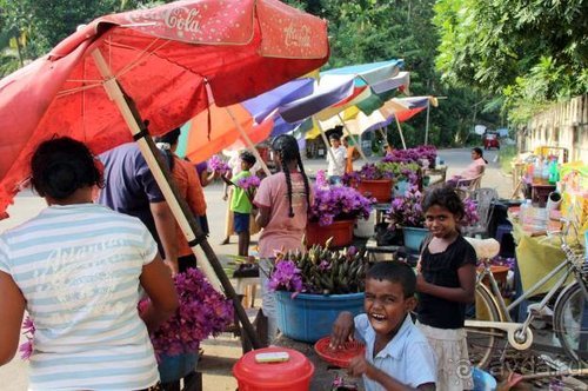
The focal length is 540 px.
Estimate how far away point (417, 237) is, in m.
4.816
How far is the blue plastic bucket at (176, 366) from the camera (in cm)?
254.7
